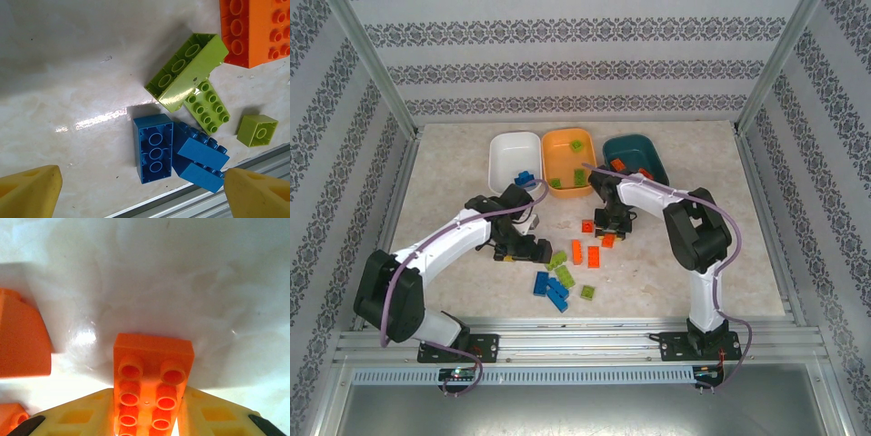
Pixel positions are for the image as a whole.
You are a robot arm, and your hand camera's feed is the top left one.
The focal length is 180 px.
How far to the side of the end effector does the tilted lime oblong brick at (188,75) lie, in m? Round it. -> right by 0.03 metres
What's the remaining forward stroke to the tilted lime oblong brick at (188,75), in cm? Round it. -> 6 centimetres
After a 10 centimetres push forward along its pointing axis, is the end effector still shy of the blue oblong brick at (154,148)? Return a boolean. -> false
